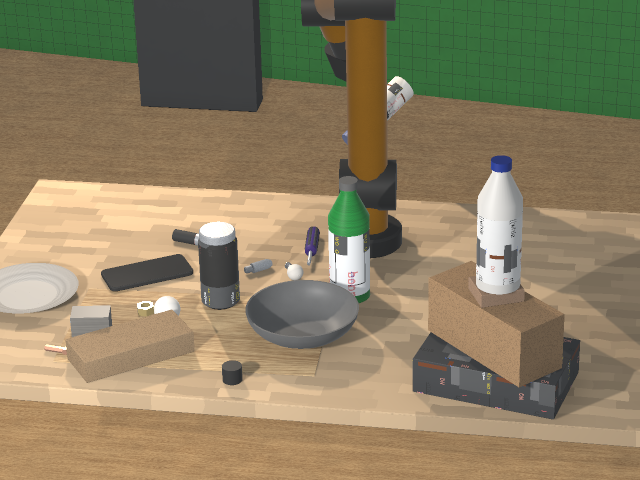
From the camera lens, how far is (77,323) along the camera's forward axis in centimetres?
289.9

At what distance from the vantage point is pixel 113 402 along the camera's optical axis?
281.1cm

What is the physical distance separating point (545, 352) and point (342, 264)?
0.44 meters

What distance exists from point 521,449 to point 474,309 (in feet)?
4.87

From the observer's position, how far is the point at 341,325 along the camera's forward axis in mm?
2937

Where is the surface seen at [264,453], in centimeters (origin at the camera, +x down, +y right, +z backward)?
(47.9, -12.4, -414.1)

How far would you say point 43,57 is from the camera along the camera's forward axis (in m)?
6.22

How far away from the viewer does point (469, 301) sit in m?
2.72

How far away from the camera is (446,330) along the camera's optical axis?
9.143 feet

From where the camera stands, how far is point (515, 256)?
267.1 centimetres

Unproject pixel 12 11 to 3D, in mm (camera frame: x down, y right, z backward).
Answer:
(-769, -1035, -6216)

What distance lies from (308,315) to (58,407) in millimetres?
1495

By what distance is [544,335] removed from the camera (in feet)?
8.76

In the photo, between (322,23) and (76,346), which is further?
(322,23)

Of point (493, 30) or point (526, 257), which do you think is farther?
point (493, 30)

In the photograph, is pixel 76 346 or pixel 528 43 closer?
pixel 76 346

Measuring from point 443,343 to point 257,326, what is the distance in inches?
11.60
